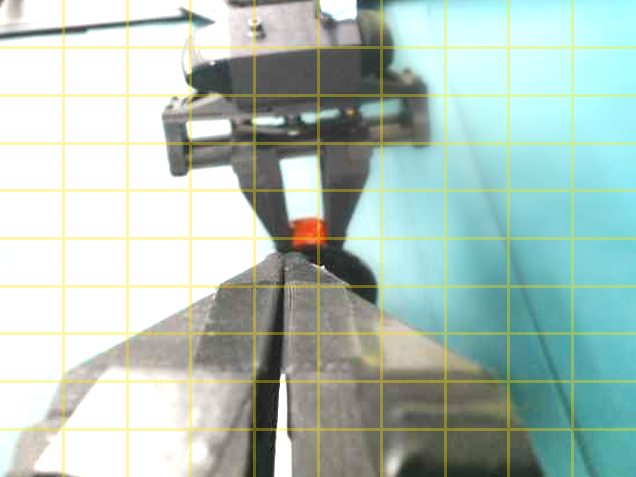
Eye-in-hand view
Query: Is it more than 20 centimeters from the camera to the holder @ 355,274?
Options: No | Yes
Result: Yes
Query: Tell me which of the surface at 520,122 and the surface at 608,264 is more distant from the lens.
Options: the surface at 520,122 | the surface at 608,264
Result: the surface at 520,122
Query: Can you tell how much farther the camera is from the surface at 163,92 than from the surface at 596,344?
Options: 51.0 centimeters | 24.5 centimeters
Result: 24.5 centimeters
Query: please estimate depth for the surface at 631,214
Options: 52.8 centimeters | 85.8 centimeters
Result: 52.8 centimeters
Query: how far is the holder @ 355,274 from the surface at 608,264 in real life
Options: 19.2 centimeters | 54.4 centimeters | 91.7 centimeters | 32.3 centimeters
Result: 19.2 centimeters
